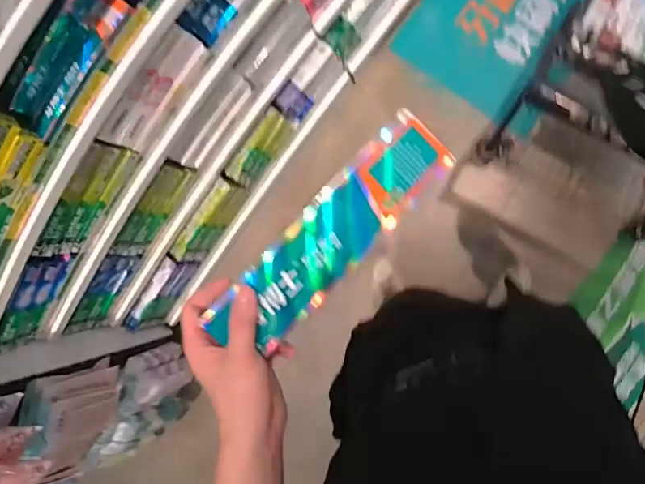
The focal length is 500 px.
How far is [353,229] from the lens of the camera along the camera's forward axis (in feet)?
1.25

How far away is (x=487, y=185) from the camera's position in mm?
1369

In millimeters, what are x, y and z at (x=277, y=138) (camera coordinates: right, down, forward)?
(-120, -272, 1296)

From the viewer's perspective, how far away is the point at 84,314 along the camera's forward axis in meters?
1.09

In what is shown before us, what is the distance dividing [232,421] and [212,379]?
0.117 ft

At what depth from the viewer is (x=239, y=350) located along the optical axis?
14.04 inches

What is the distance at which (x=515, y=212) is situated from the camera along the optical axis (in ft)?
4.46

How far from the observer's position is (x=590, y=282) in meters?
1.30

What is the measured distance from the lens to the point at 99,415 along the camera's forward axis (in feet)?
3.23

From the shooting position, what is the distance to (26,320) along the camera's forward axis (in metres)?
0.88

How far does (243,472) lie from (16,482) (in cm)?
59.2

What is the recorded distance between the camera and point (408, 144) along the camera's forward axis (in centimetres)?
36.7

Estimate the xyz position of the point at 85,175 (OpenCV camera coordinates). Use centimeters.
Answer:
(-41.0, -10.1, 78.4)

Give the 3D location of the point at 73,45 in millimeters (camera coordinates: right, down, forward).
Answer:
(-364, -265, 609)

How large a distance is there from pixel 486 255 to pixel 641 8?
31.41 inches
